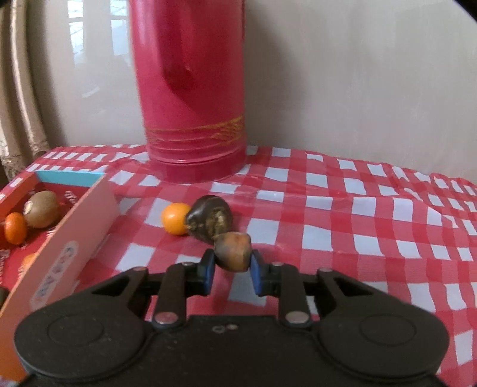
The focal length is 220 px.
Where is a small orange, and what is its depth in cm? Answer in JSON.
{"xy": [173, 216], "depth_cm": 20.4}
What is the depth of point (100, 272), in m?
0.179
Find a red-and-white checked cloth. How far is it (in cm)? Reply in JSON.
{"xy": [396, 229], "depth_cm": 20.6}
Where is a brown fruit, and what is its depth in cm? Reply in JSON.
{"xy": [232, 249], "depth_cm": 12.8}
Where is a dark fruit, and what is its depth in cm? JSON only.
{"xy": [209, 218], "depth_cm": 19.2}
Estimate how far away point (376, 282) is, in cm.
16.1
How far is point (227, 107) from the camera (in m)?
0.251
